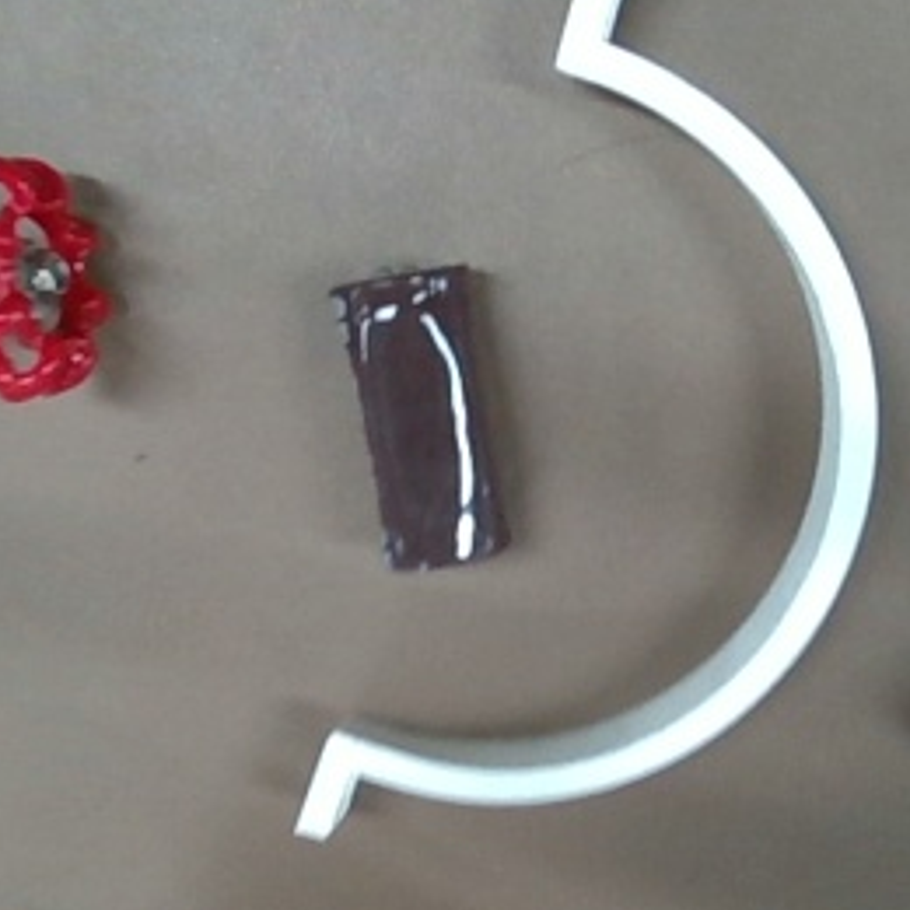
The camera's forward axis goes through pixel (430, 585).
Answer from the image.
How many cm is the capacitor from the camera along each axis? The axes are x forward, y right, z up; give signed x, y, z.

[29.0, -0.1, 3.6]

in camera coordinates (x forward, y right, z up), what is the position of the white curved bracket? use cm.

[27.4, 8.6, 3.1]

